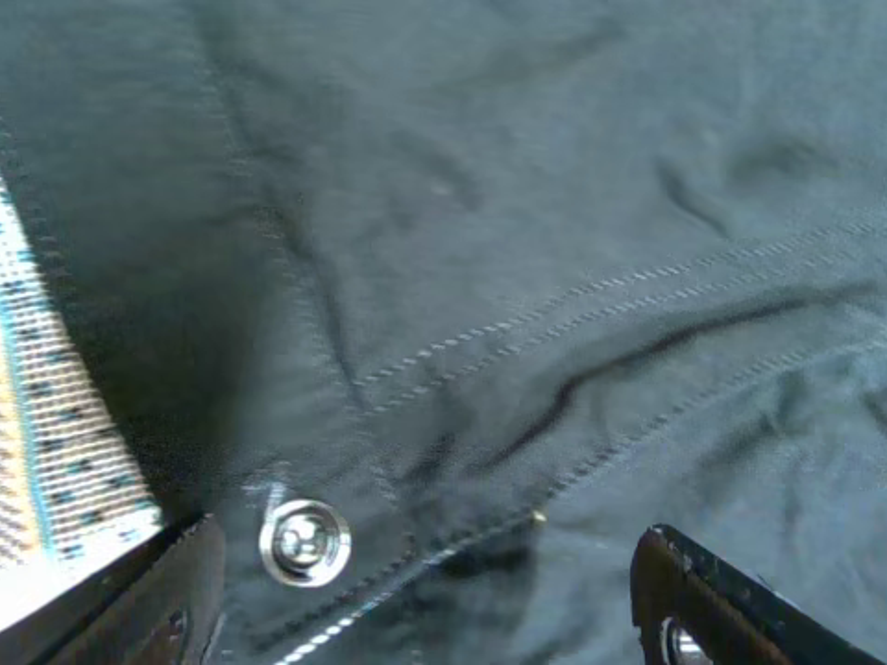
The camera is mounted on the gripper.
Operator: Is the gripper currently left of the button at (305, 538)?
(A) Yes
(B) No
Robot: (B) No
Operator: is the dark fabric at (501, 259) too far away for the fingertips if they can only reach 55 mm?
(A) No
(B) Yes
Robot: (B) Yes
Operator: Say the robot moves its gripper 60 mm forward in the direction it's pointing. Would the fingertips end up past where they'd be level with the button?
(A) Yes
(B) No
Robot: (A) Yes
